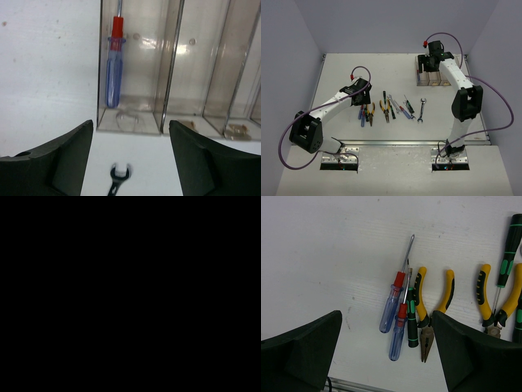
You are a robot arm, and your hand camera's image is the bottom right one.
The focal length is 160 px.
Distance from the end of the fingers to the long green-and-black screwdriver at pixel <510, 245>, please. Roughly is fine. 190 mm
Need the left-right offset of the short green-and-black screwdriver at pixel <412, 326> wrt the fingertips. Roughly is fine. Right by 37 mm
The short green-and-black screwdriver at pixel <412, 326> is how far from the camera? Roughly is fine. 247 mm
